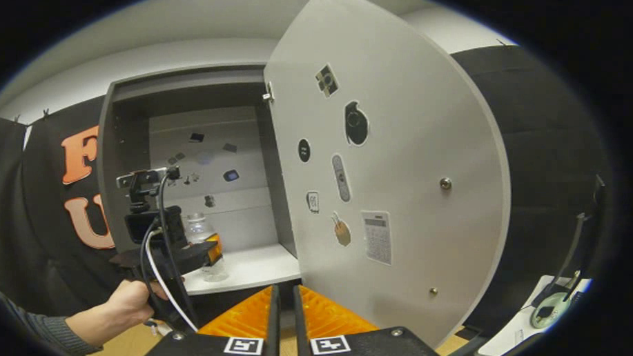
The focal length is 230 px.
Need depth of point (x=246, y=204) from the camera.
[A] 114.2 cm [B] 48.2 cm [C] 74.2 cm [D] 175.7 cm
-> [C]
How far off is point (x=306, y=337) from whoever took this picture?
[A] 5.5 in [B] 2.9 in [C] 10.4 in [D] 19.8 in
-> [B]
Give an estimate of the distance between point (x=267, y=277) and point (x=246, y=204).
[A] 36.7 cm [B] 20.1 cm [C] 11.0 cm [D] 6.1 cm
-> [A]
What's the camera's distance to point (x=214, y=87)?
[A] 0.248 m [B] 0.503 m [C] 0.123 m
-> [B]
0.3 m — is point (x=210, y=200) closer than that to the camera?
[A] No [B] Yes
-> [A]
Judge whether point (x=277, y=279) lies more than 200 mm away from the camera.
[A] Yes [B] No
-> [A]
